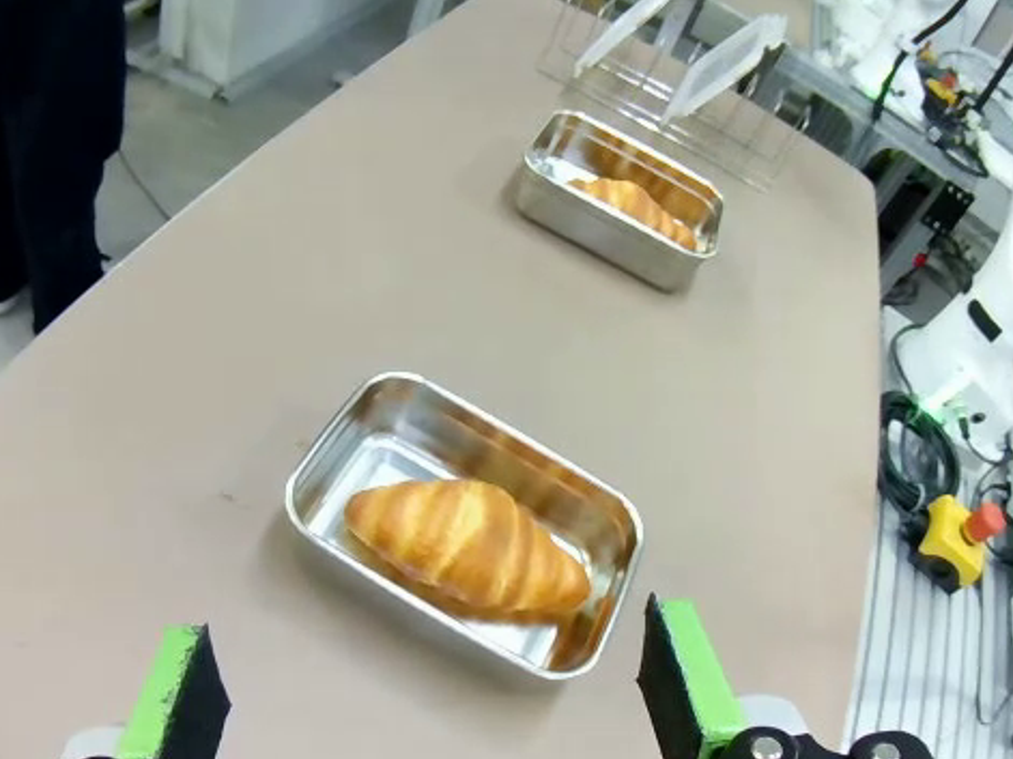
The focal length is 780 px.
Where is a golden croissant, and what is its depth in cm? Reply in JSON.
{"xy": [459, 536], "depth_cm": 42.2}
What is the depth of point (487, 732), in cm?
40.0
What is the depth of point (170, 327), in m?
0.511
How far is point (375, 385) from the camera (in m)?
0.454
